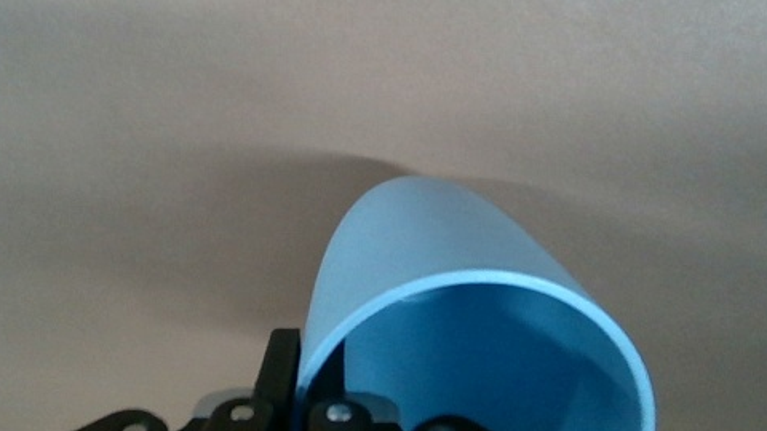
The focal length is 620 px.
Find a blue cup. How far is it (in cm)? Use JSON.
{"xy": [459, 321], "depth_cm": 22.9}
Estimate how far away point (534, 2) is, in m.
0.223
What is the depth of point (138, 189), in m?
0.252
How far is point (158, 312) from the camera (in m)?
0.265
